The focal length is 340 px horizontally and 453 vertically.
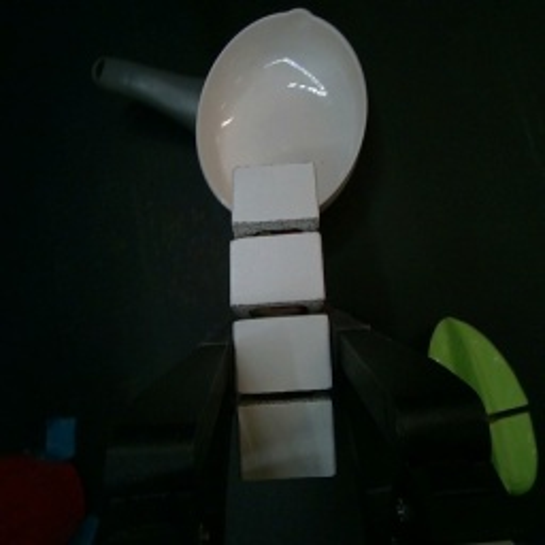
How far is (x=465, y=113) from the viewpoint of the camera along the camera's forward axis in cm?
20.6

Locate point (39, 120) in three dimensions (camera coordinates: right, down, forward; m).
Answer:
(-0.181, -0.090, 0.256)

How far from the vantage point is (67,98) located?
0.255 m

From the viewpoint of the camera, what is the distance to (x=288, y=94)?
21.9 centimetres

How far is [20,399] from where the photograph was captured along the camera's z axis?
0.221 metres

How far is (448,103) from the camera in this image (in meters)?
0.209

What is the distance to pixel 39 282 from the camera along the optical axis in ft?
0.764

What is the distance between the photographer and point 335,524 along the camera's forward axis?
181 millimetres

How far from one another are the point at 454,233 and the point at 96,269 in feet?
0.757

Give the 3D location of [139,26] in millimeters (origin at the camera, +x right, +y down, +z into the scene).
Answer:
(-106, -148, 262)

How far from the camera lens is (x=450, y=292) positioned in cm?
19.2

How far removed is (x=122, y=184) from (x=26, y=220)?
0.077 meters

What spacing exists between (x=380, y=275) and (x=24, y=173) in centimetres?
26.3

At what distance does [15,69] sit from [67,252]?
135mm

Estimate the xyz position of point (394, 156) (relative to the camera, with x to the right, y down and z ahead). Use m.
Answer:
(0.076, -0.056, 0.209)

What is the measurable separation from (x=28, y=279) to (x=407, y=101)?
27.5 cm

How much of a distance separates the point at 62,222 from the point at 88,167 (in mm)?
35

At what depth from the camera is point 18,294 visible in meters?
0.234

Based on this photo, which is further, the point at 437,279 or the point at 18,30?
the point at 18,30
